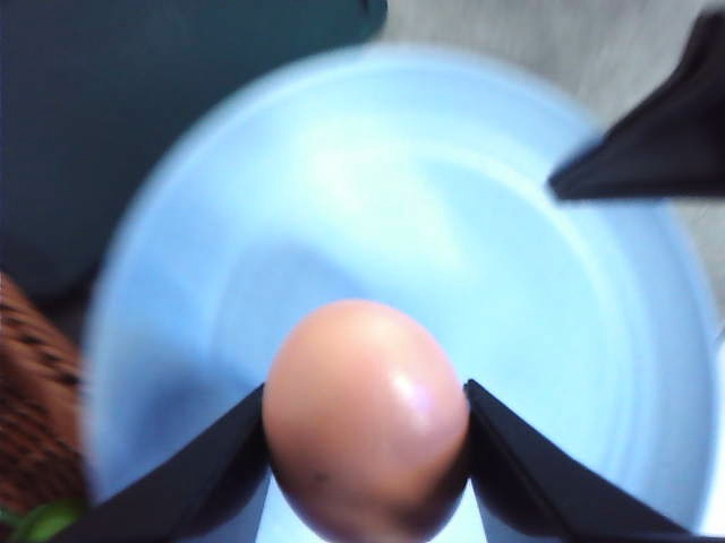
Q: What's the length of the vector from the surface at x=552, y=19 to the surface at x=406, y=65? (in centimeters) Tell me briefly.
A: Close to 20.3 cm.
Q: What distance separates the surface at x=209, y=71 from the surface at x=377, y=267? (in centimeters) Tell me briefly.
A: Somewhere around 16.5 cm.
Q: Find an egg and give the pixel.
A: x=365, y=419
